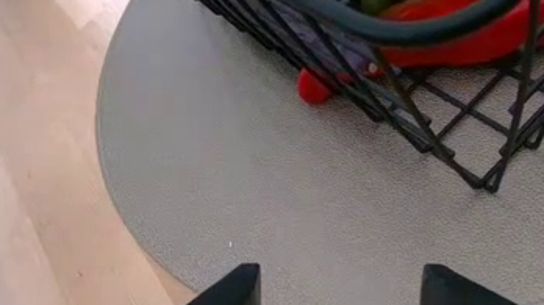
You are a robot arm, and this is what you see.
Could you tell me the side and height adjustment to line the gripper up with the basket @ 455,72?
right by 2.5 inches / up by 1.1 inches
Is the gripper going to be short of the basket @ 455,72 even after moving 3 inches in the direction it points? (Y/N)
Y
